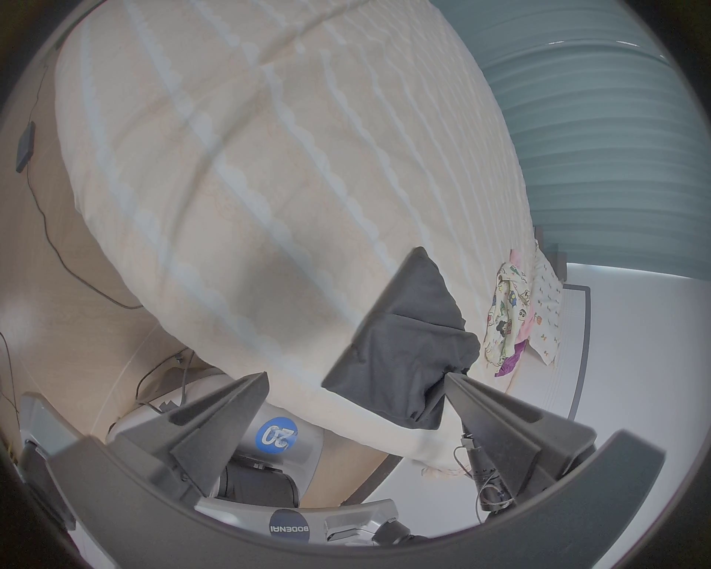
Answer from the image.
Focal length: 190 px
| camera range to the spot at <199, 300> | 12 cm. |
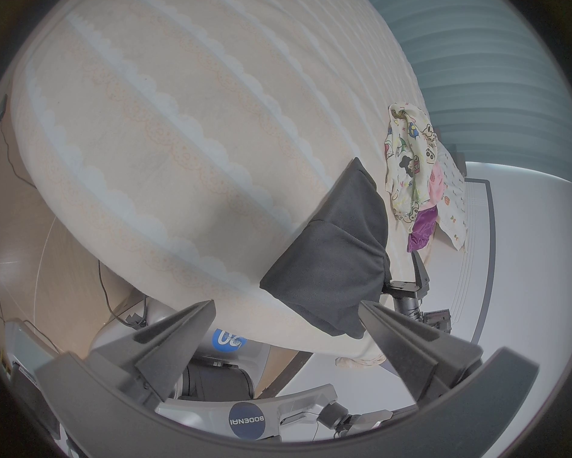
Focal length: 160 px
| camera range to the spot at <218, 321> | 14 cm. |
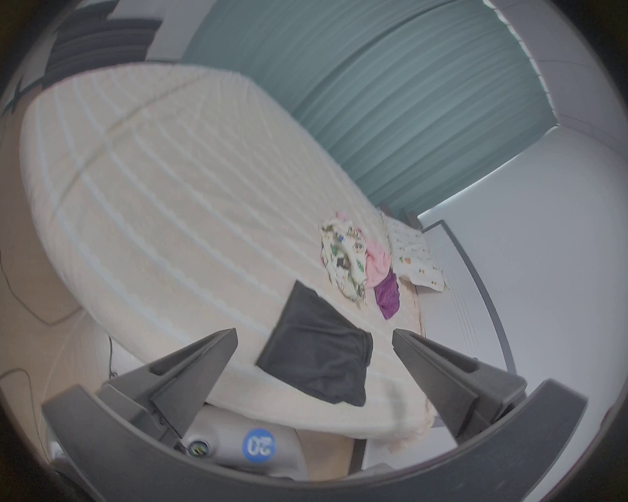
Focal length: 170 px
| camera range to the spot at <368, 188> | 167 cm. |
